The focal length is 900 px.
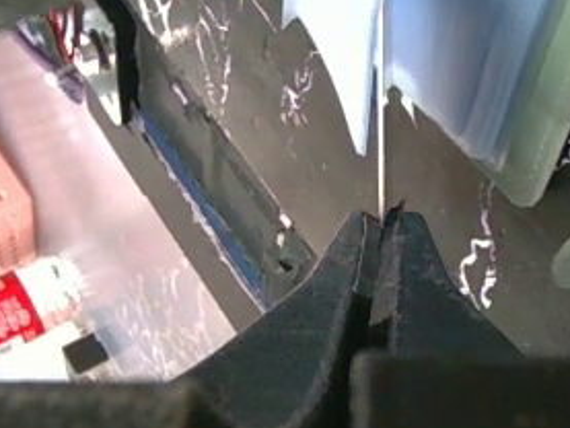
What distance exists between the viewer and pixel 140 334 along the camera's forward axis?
25.25 inches

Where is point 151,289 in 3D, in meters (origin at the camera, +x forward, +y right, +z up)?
(0.547, -0.075, -0.042)

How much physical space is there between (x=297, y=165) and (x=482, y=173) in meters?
0.09

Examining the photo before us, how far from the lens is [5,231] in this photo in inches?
32.03

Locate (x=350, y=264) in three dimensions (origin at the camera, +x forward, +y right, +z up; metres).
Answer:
(0.114, 0.009, -0.006)

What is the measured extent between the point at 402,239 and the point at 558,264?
0.07 m

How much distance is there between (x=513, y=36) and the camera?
0.16 meters

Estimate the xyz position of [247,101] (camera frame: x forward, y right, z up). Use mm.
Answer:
(296, -11, 37)

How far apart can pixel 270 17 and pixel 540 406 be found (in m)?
0.23

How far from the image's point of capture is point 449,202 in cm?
21.3

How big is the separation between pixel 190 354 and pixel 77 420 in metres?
0.51

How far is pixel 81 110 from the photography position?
1.666 feet

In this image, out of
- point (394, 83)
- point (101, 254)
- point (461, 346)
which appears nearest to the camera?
point (461, 346)

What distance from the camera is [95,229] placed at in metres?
0.62

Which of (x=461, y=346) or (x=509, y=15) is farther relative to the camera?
(x=509, y=15)

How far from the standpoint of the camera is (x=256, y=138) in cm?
30.2

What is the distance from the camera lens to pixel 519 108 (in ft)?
0.55

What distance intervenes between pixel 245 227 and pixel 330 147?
4.43 inches

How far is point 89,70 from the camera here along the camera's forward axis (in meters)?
0.43

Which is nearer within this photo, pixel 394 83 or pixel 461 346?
pixel 461 346

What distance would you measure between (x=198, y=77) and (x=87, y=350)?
54.6cm

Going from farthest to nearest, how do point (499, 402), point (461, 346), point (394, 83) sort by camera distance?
point (394, 83)
point (461, 346)
point (499, 402)
